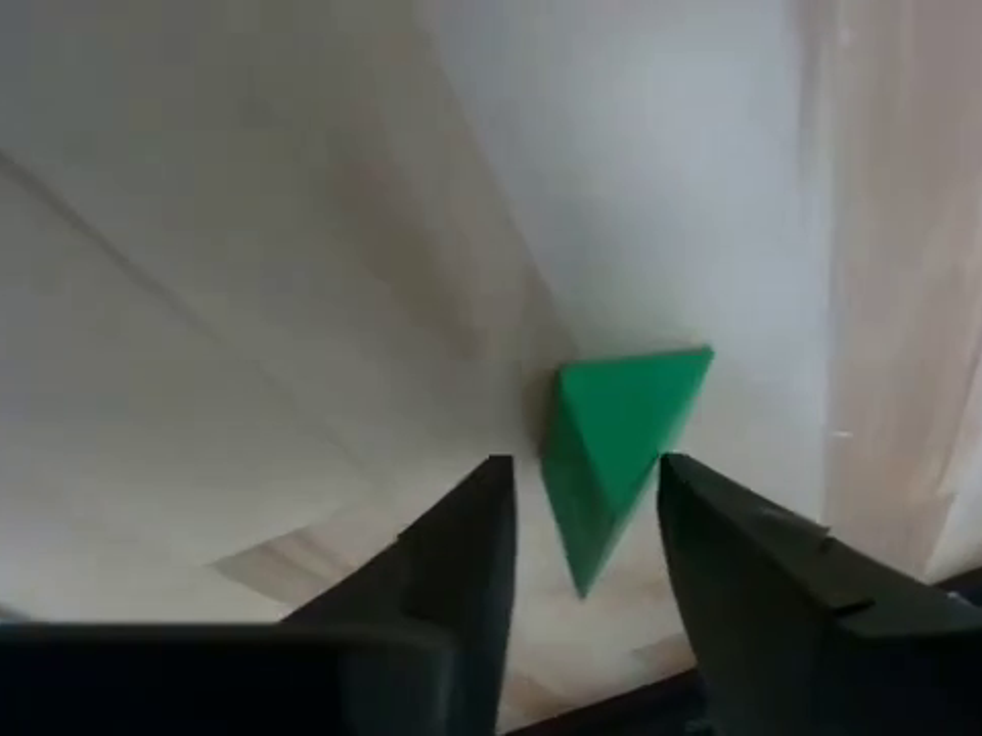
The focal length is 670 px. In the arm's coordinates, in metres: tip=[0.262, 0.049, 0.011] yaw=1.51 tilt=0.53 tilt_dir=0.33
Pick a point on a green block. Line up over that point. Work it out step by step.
Green block: at (614, 454)
Going straight down, the gripper lands at: (592, 459)
Gap right in the image ≈ 0.004 m
Gap up in the image ≈ 0.000 m
Image right, in the arm's axes = (cos(yaw), sin(yaw)) = (cos(1.51), sin(1.51)) = (0.061, 0.998)
Image up, in the arm's axes = (-sin(yaw), cos(yaw)) = (-0.998, 0.061)
Move = gap right × image right + gap up × image up = 0.004 × (0.061, 0.998) + 0.000 × (-0.998, 0.061) = (0.000, 0.004) m
Target = tip + move = (0.262, 0.049) + (0.000, 0.004) = (0.262, 0.053) m
Length of the move = √(0.000² + 0.004²) = 0.004 m
Lined up to begin with (within 0.02 m)? 0.004 < 0.02, so yes
